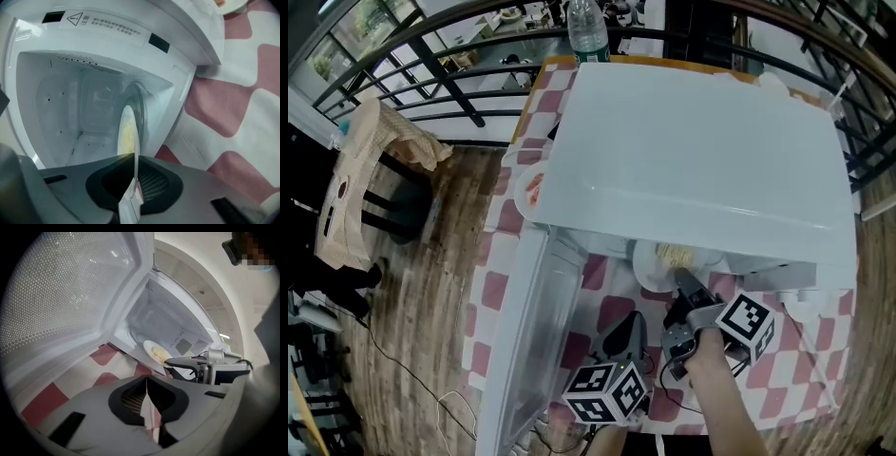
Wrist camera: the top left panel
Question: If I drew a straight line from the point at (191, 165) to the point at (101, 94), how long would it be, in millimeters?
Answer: Roughly 329 millimeters.

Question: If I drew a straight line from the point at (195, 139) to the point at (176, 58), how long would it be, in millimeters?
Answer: Roughly 105 millimeters.

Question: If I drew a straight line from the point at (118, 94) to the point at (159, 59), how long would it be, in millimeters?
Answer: Roughly 261 millimeters.

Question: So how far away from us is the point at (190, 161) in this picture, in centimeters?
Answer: Roughly 9.1 centimeters.

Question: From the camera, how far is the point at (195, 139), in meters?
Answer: Roughly 0.092 meters.

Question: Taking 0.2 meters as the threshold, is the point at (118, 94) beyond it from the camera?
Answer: Yes.

